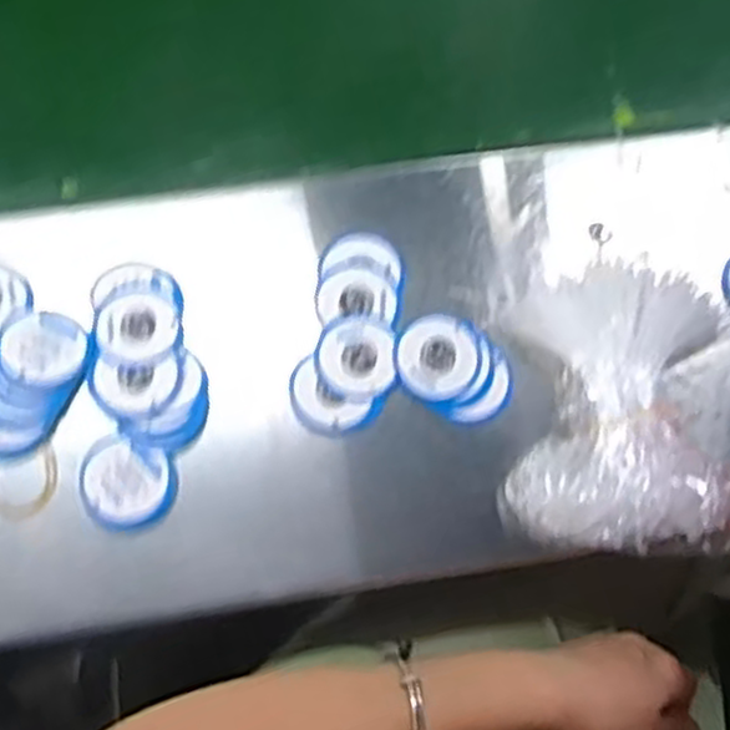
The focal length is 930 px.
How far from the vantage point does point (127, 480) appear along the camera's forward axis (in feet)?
1.614

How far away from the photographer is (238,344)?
0.517 metres

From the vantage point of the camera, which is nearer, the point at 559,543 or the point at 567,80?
the point at 559,543

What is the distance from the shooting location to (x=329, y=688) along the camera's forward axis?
1.400 ft

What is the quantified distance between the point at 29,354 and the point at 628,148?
36.4 cm

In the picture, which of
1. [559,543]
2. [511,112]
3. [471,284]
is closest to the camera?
[559,543]

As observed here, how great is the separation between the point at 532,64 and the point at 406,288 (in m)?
0.187

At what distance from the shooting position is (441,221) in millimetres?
543

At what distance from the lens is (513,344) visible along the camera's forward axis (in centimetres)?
52.2

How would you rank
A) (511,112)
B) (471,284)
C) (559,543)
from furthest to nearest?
1. (511,112)
2. (471,284)
3. (559,543)

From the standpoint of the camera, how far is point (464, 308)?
52.7 cm

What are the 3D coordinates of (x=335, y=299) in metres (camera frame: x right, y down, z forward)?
(-0.016, -0.036, 0.526)

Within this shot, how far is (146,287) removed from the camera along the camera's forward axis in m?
0.526

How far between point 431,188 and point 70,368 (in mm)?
228

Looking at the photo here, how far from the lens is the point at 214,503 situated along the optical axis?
49.0 centimetres

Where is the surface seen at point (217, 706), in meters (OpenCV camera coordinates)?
(-0.065, 0.150, 0.403)

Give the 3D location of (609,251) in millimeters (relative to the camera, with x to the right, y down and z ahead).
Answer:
(140, -65, 534)

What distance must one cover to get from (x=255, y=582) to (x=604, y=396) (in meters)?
0.208

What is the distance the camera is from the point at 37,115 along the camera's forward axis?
59.8 centimetres

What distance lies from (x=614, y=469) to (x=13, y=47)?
46.1cm

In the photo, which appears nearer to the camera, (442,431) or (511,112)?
(442,431)

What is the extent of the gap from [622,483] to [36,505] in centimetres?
30.5

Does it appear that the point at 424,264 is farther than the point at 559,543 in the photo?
Yes
